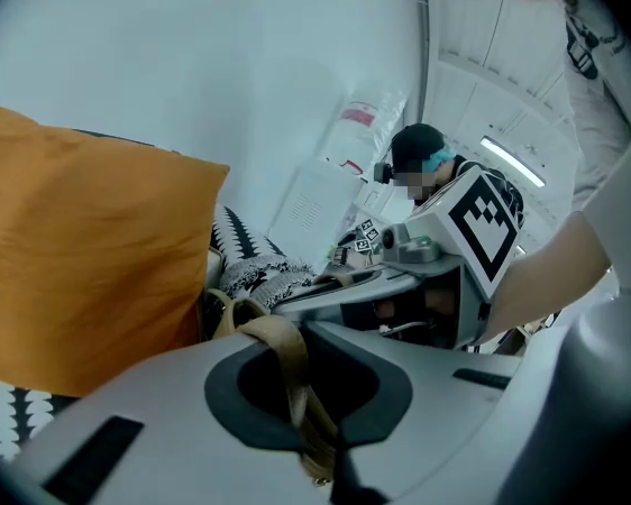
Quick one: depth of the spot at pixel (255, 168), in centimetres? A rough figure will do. It's roughly 60 centimetres from the lens.
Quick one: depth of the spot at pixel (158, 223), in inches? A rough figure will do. 6 inches.
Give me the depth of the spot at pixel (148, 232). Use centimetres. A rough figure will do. It's roughly 15 centimetres from the lens.
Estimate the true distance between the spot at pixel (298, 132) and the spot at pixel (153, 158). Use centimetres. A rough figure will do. Just about 66 centimetres.
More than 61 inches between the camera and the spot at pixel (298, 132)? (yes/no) No
